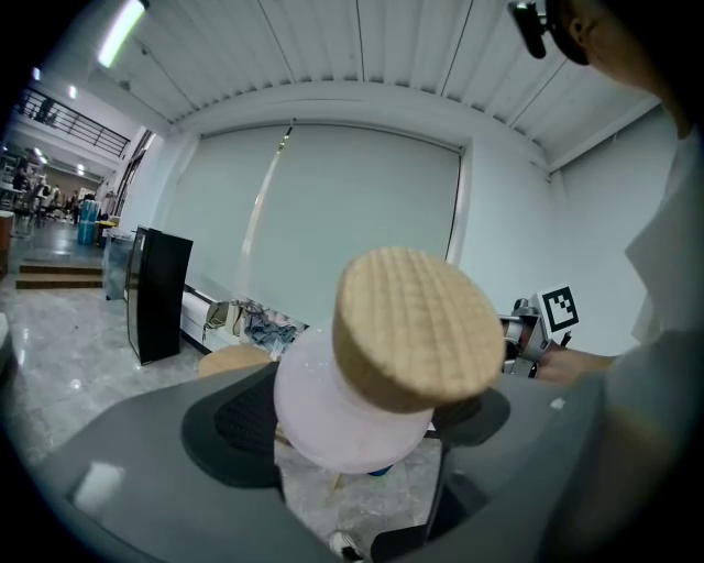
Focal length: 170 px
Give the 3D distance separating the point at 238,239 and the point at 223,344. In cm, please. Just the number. 102.4
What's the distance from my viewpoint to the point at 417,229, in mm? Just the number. 1241
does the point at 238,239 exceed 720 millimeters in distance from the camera Yes
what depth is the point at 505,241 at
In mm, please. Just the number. 956
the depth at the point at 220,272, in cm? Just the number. 149.7
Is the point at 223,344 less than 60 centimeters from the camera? No
